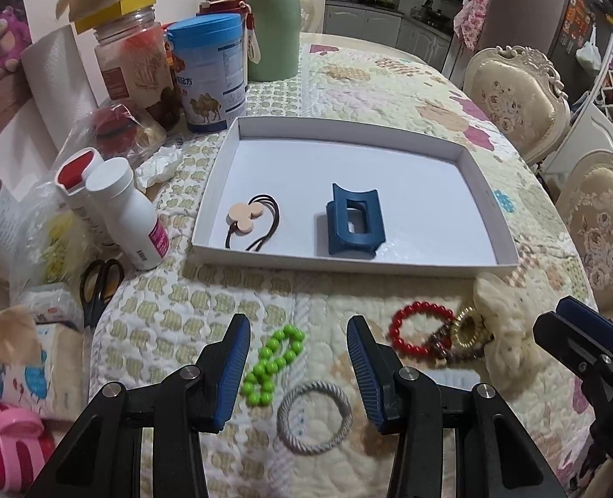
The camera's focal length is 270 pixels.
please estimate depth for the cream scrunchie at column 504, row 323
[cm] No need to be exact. The depth is 17 cm.
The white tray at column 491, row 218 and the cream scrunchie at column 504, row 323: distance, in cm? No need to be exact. I get 17 cm.
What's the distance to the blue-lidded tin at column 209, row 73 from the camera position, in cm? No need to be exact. 28 cm from the camera.
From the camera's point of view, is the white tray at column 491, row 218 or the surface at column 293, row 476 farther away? The white tray at column 491, row 218 is the more distant one.
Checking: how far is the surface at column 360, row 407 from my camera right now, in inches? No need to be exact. Depth: 7 in.
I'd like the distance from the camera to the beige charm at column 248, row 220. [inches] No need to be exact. It's about 10 in away.
